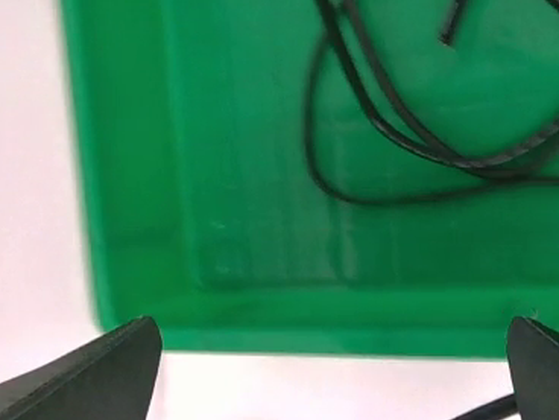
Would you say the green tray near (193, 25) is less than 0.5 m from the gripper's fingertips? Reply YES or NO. YES
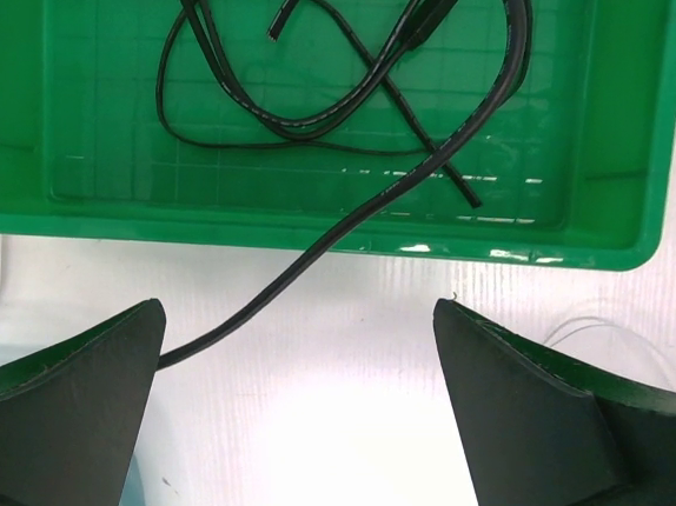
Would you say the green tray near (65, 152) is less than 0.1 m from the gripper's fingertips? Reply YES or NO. NO
